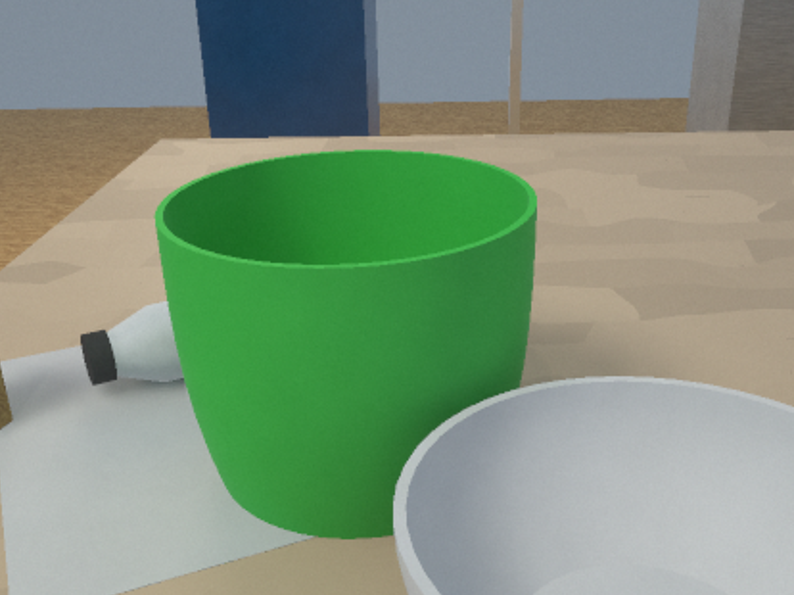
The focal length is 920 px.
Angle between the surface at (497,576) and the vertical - 44°
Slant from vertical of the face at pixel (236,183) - 0°
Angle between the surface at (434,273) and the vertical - 0°
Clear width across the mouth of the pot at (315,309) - 16.3 cm
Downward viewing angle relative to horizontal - 24°
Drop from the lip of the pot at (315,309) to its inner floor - 12.7 cm
